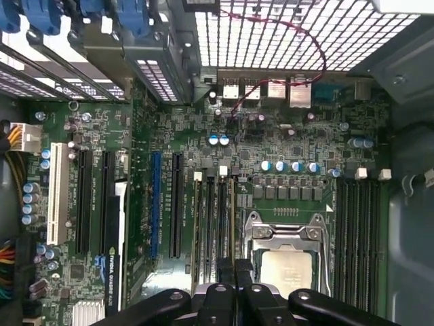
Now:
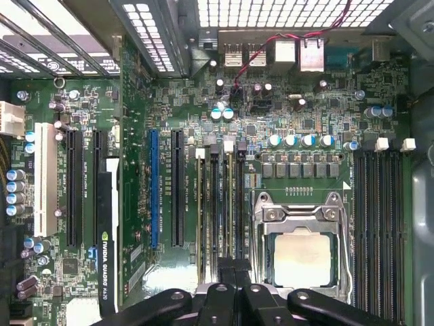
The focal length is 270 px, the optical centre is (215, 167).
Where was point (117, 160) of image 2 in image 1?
[125, 185]
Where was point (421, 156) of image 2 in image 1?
[397, 184]
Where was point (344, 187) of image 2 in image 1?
[327, 210]
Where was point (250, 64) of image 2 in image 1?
[246, 97]
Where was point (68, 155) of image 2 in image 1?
[79, 172]
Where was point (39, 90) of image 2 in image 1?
[55, 111]
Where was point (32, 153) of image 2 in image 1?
[47, 169]
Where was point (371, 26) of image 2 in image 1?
[353, 71]
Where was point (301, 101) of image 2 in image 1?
[290, 131]
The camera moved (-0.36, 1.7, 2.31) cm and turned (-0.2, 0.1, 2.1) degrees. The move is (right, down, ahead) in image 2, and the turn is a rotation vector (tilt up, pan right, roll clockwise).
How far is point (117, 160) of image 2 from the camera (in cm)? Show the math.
Match in image 1: (125, 185)
Lens distortion: small
Without the rotation = (125, 185) rotated by (0.2, -0.1, -2.1) degrees = (125, 187)
Disparity in y = 187 - 160 = 27 px
Pixels from centre = 187 - 167 = 20 px
Depth = (focal length * move down - pixels from centre * move ahead) / disparity = (270 * 1.7 - 20 * 2.31) / 27 = (459 - 46.2) / 27 = 412.8 / 27 = 15.3 cm
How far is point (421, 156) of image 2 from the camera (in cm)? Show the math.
Match in image 1: (397, 184)
Lens distortion: small
Without the rotation = (397, 184) rotated by (0.2, -0.1, -2.1) degrees = (397, 176)
Disparity in x = 397 - 421 = -24 px
Pixels from centre = 397 - 215 = 182 px
Depth = (focal length * move right - pixels from centre * move ahead) / disparity = (270 * (-0.36) - 182 * 2.31) / (-24) = (-97.2 - 420.42) / (-24) = -517.62 / (-24) = 21.6 cm
